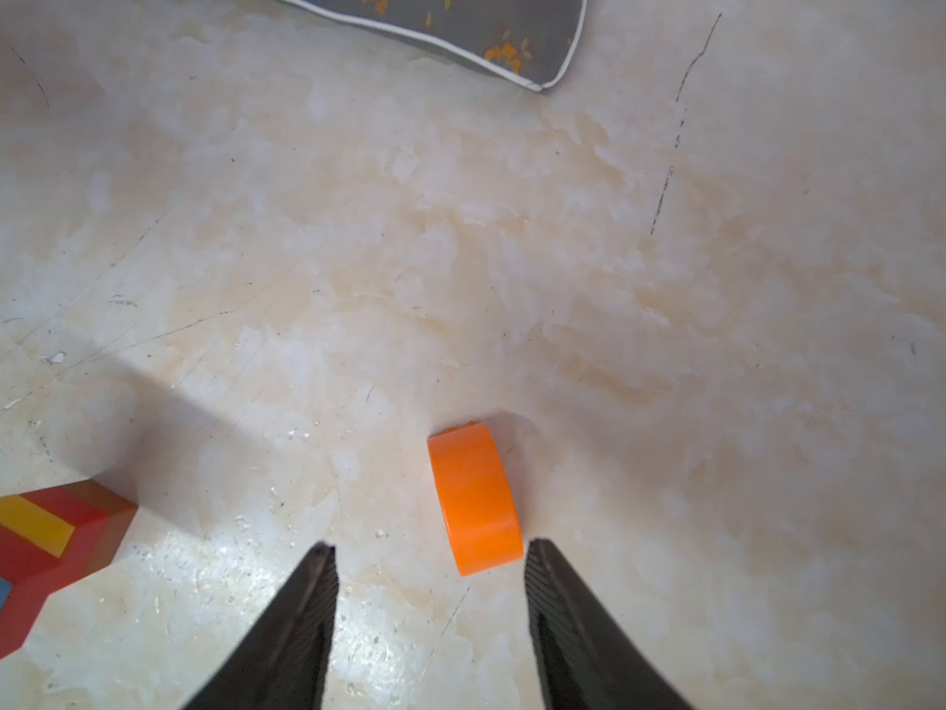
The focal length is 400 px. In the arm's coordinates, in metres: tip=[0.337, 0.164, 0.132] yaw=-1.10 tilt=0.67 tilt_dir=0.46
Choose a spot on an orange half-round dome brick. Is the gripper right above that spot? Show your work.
Orange half-round dome brick: pixel (476, 498)
Going straight down, the gripper lands at: (427, 499)
Gap right in the picture: about 0.022 m
Gap up in the picture: about 0.004 m
Picture right, in the arm's axes = (cos(yaw), sin(yaw)) = (cos(-1.10), sin(-1.10)) = (0.454, -0.891)
Picture up, in the arm's axes = (-sin(yaw), cos(yaw)) = (0.891, 0.454)
Move = gap right * picture right + gap up * picture up = 0.022 * (0.454, -0.891) + 0.004 * (0.891, 0.454) = (0.014, -0.018) m
New position = tip + move = (0.337, 0.164) + (0.014, -0.018) = (0.351, 0.146) m
Distance to move = sqrt(0.014^2 + (-0.018)^2) = 0.023 m
Lined up (within 0.02 m)? 0.023 >= 0.02, so no
